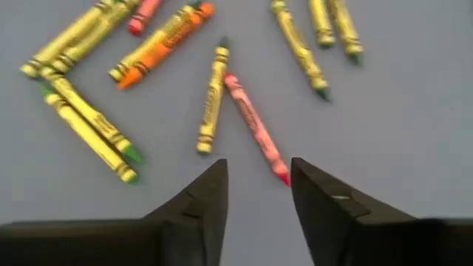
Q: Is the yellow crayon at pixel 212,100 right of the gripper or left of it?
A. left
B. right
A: A
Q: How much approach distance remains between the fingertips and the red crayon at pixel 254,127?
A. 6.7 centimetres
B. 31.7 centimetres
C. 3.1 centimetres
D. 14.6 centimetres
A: A
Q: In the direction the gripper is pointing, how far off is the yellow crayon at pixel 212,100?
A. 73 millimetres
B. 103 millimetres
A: A
